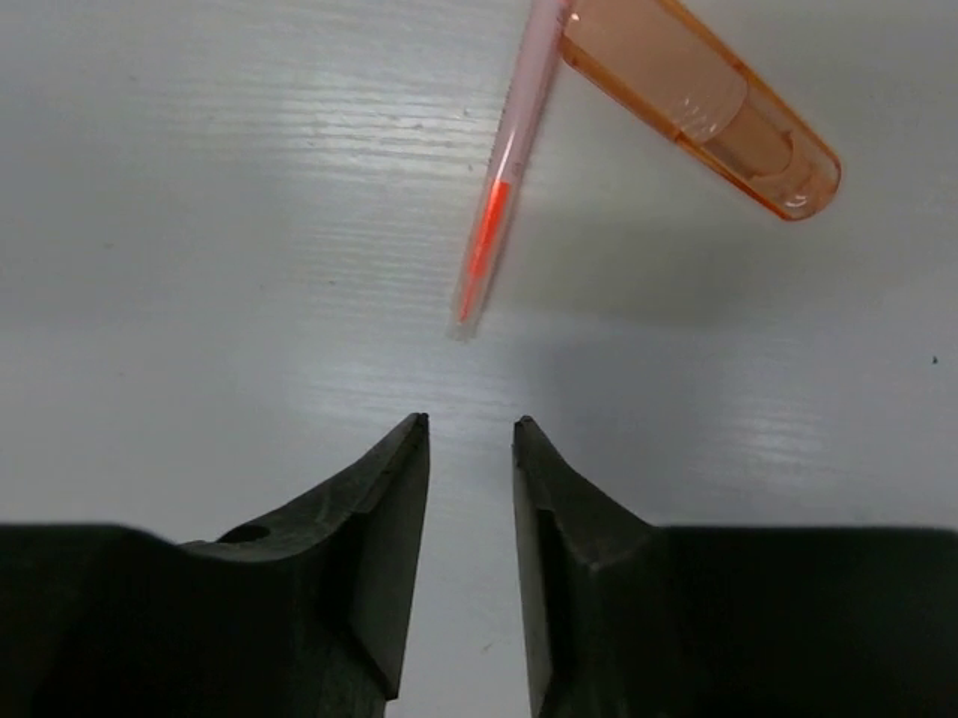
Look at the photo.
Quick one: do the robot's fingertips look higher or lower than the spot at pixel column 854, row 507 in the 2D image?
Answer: higher
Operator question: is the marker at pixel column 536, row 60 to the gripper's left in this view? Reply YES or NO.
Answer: NO
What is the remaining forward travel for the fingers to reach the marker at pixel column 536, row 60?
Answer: 8.5 centimeters
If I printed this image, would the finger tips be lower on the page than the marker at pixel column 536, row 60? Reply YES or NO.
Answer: YES
